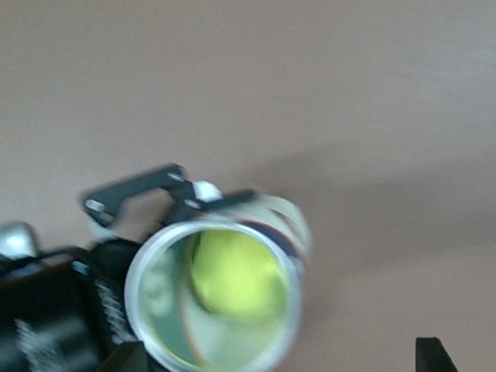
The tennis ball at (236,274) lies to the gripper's left.
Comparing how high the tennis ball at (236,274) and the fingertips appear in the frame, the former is higher.
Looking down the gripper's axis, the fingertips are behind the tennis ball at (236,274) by 0.069 meters.
